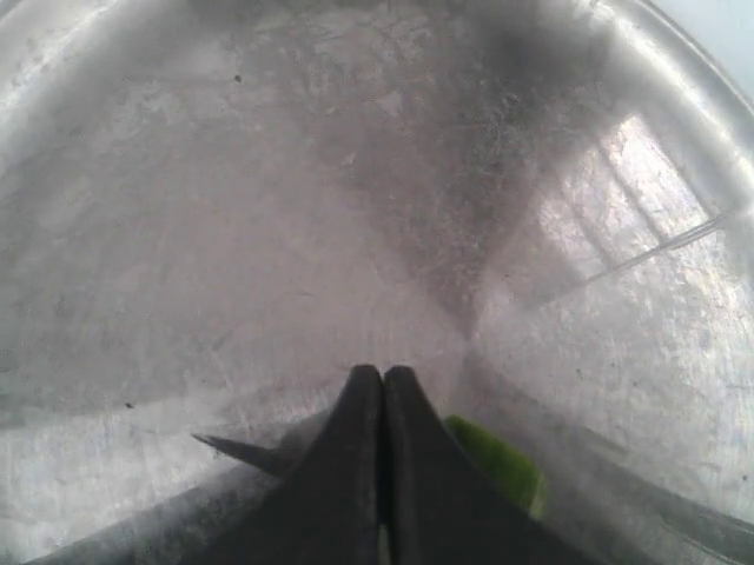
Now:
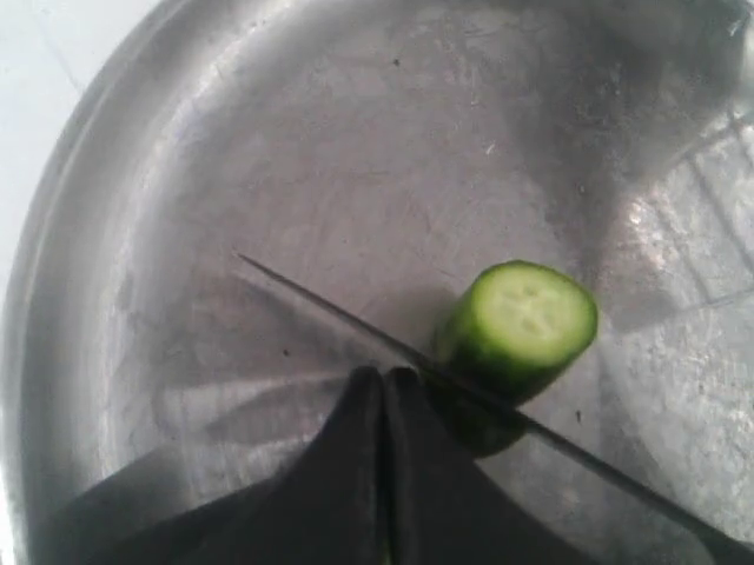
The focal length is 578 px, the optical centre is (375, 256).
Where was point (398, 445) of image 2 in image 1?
on the gripper
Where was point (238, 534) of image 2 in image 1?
on the gripper
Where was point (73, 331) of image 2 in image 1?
out of view
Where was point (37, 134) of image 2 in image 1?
out of view
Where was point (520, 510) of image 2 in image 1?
on the gripper
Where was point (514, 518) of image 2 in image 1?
on the gripper
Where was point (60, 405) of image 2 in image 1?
out of view
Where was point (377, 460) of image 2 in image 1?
on the gripper
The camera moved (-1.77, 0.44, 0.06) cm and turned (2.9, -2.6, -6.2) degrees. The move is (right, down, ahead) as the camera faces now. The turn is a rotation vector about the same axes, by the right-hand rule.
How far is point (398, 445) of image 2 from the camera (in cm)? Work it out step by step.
In image 1: it moves with the camera, so can't triangulate
Estimated depth ≈ 8.6 cm
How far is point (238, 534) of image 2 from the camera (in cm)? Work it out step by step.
In image 1: it moves with the camera, so can't triangulate
Estimated depth ≈ 6.4 cm
